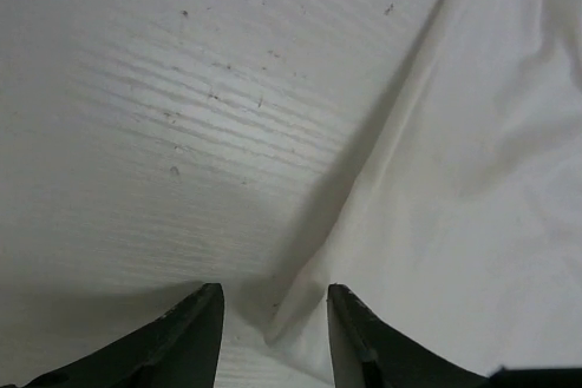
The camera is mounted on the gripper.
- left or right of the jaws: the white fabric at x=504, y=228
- right
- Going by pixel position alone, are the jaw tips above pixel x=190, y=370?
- yes
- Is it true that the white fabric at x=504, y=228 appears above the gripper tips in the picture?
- yes
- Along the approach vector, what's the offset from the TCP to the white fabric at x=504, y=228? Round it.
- 7 centimetres
